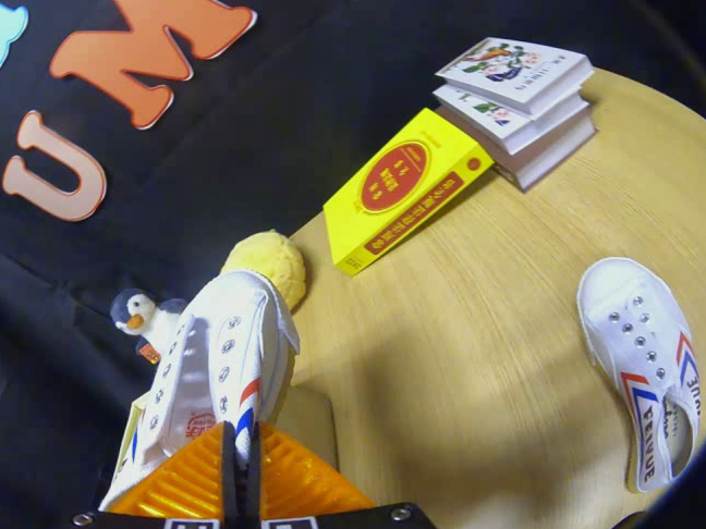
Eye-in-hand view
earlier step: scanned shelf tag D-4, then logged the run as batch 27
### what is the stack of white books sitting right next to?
it's next to the thick yellow book.

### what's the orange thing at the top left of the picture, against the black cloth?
it's a big letter m.

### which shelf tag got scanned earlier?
shelf tag D-4

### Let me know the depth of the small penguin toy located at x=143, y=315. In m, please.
0.602 meters.

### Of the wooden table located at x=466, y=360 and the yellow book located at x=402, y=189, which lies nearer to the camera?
The wooden table.

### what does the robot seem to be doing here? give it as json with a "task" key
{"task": "moving a white shoe with the gripper"}

